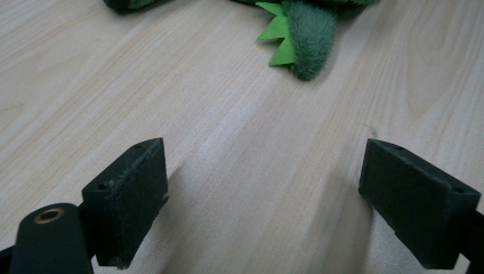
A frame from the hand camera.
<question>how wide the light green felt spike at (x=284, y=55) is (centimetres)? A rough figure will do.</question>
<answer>approx. 1 cm</answer>
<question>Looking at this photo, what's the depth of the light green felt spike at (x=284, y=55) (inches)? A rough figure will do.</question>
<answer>approx. 5 in</answer>
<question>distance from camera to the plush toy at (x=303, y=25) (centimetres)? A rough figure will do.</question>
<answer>approx. 13 cm</answer>
